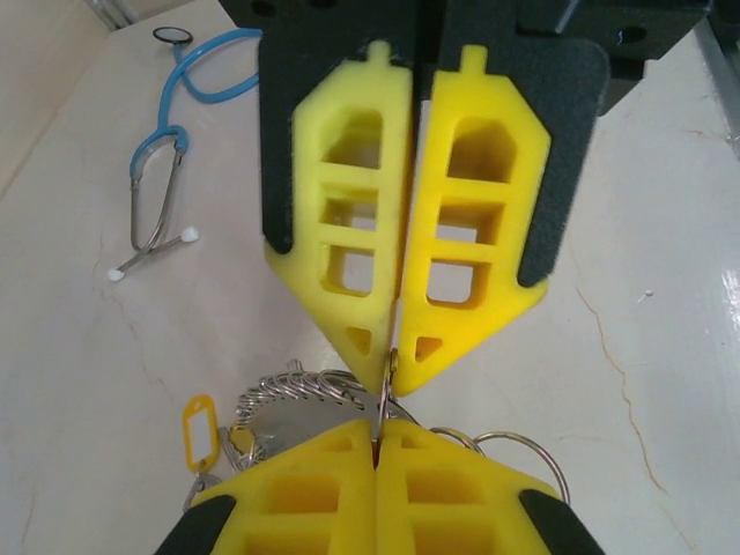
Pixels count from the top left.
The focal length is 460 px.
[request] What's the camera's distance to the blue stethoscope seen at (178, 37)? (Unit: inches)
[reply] ~22.3 in
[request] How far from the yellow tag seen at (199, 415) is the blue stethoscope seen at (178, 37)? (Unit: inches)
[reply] ~19.8 in
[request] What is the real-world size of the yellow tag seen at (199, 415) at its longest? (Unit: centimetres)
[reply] ~4.7 cm
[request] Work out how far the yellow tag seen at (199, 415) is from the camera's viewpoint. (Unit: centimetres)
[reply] ~27.8 cm
